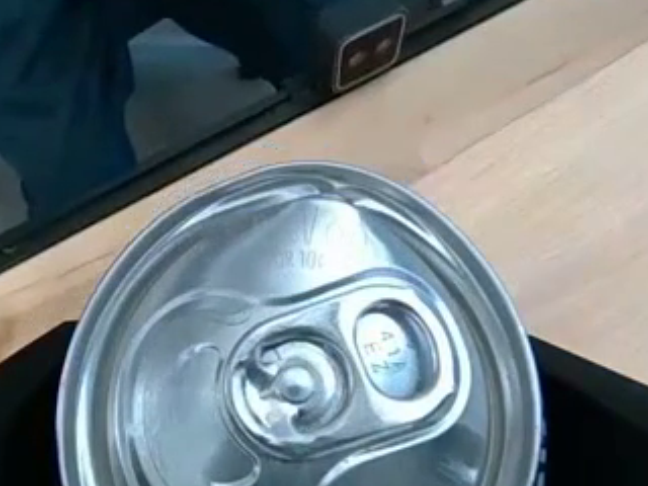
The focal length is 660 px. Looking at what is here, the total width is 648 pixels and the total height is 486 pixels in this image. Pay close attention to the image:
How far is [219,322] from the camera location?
0.241ft

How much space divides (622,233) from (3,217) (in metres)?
1.232

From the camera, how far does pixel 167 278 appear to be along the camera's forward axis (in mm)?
75

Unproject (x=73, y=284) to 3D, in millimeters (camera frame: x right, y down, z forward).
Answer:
(-139, 23, 349)

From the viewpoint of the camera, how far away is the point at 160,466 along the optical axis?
0.067 m

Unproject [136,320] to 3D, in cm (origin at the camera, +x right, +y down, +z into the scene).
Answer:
(-2.1, 0.9, 7.3)

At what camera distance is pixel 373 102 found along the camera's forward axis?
40.3 cm

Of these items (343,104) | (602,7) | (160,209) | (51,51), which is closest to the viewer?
(160,209)

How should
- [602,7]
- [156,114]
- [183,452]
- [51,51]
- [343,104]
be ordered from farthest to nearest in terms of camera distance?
[156,114] → [51,51] → [602,7] → [343,104] → [183,452]

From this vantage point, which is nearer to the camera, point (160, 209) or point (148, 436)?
point (148, 436)

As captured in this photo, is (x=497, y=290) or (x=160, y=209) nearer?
(x=497, y=290)

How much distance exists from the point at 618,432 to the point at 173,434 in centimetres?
5.0

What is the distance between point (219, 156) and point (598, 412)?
32.4 centimetres

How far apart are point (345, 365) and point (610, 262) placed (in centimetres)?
17.2

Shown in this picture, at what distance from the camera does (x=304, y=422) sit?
2.71 inches

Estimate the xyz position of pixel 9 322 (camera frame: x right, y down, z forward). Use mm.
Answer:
(-172, 44, 338)

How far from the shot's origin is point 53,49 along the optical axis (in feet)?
2.263

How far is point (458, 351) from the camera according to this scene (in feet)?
0.239

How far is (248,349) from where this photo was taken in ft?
0.235

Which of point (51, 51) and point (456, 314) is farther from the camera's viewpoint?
point (51, 51)

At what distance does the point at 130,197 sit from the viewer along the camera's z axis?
369 millimetres

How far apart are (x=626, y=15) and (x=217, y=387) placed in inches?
17.64
